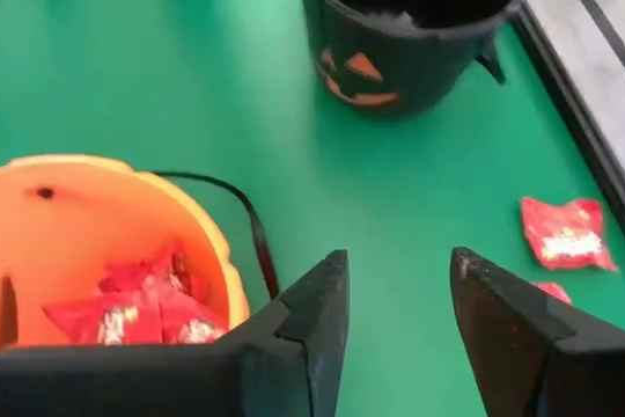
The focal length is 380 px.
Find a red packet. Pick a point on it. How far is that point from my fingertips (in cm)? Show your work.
Where the fingertips would meet: at (397, 272), depth ≈ 10.9 cm
Red packet: at (564, 227), depth ≈ 34.0 cm
Forward = object depth - fingertip depth = 34.0 - 10.9 = 23.1 cm
Right of the fingertips ≈ 17.4 cm
Down from the fingertips ≈ -0.1 cm
Distance = sqrt(forward^2 + right^2 + down^2) = sqrt(23.1^2 + 17.4^2 + (-0.1)^2) = 28.9 cm
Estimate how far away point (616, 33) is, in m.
1.685
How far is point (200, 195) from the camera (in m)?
0.332
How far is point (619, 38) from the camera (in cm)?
167.5
